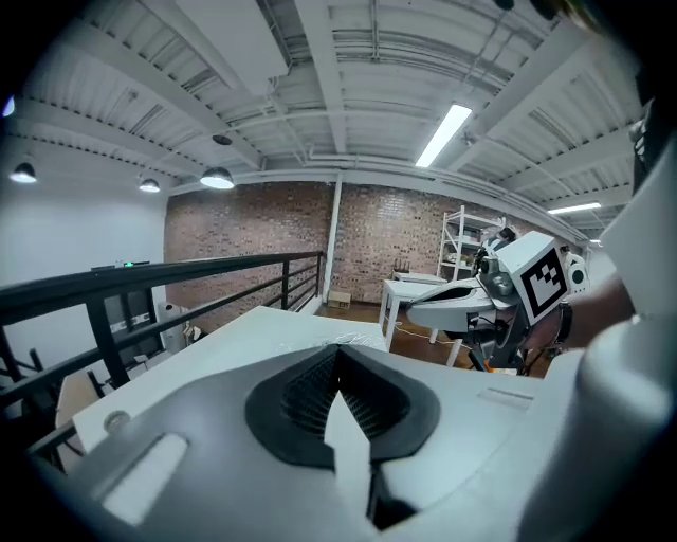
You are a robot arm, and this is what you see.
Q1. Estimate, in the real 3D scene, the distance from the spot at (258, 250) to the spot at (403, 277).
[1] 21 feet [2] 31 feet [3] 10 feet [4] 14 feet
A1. 3

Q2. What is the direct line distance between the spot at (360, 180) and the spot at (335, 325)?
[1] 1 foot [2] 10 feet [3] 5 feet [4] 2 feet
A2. 2

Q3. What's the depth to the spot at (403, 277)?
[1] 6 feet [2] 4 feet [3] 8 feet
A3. 3

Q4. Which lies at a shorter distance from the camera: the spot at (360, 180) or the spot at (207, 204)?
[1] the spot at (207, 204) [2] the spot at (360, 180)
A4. 2

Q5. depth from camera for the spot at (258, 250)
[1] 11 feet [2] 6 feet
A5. 1

